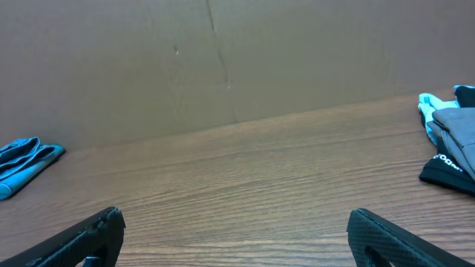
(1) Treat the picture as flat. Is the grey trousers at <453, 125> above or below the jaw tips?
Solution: above
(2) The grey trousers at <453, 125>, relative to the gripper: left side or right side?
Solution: right
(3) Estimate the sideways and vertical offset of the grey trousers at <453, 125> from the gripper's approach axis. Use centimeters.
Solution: 29.7 right; 5.6 down
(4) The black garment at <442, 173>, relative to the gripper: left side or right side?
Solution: right
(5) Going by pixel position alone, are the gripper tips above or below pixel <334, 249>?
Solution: above
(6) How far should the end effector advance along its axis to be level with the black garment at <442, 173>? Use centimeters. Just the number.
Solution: 18.1
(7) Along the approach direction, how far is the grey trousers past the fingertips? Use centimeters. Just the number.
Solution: 23.2
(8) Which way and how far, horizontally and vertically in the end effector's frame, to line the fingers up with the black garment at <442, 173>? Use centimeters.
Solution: 25.9 right; 10.0 down
